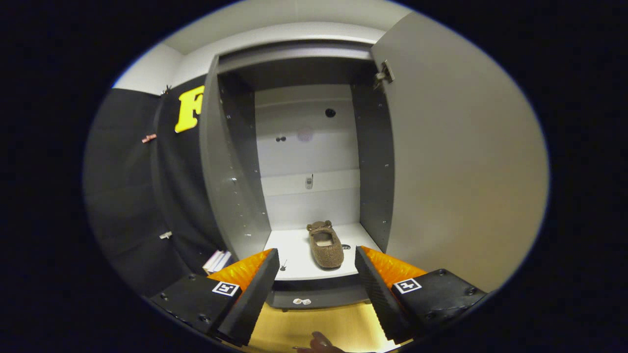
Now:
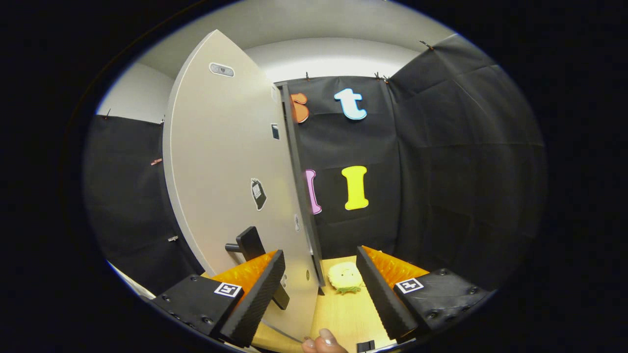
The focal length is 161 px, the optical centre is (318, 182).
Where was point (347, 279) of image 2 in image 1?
hidden
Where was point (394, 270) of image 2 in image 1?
on the gripper
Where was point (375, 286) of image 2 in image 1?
on the gripper
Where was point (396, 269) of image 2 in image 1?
on the gripper
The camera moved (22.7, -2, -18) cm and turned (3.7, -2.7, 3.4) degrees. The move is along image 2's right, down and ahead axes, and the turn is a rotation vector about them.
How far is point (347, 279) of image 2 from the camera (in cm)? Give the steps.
Same point in image 1: hidden, so can't triangulate
Estimated depth ≈ 54.0 cm
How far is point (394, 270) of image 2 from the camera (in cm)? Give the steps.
Same point in image 1: it moves with the camera, so can't triangulate
Estimated depth ≈ 9.0 cm
